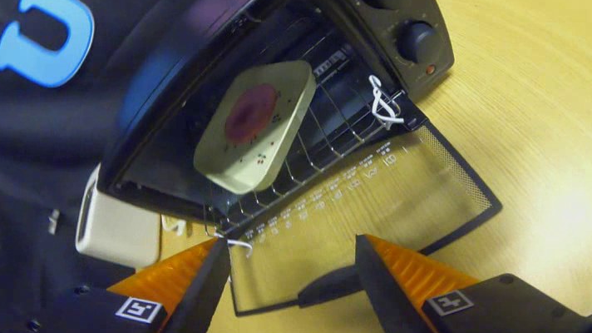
depth at the white box at [113, 231] (inches): 15.4
lens-to-surface at [501, 183] distance (inches): 7.2
distance from camera to the surface at [59, 130] (inches): 23.5
the surface at [316, 145] to the white box at [113, 231] straight line (inches): 15.6
